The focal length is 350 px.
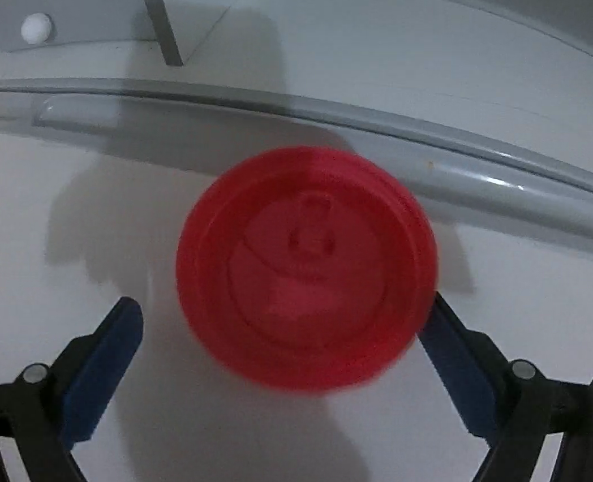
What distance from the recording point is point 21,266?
5.22 inches

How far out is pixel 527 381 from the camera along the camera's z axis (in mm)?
67

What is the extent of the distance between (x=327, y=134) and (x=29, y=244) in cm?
16.0

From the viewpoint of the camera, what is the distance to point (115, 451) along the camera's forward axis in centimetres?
10.3

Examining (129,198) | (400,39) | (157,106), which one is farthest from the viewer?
(400,39)

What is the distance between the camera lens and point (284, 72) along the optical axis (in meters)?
0.175

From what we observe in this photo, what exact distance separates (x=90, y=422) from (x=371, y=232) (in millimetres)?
109

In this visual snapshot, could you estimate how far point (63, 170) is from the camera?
0.155m

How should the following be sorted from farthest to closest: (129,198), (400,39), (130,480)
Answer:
1. (400,39)
2. (129,198)
3. (130,480)

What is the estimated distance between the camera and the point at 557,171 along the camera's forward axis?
0.148 metres

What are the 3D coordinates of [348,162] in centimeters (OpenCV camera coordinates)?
(1.9, -2.8, 12.3)

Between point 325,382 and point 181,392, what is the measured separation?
0.053 m

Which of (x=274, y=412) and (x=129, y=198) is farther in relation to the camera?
(x=129, y=198)

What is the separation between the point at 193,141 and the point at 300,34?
10.2 cm

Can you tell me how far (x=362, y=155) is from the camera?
0.500 feet

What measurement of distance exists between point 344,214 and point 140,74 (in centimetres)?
15.4

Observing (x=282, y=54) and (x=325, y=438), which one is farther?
(x=282, y=54)

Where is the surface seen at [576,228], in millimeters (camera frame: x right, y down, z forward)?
(145, -2, 136)

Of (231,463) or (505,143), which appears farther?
(505,143)

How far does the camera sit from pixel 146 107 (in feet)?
0.552

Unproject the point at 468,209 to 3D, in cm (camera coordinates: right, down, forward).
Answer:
(7.7, -1.2, 14.1)

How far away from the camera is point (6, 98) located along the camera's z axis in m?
0.184
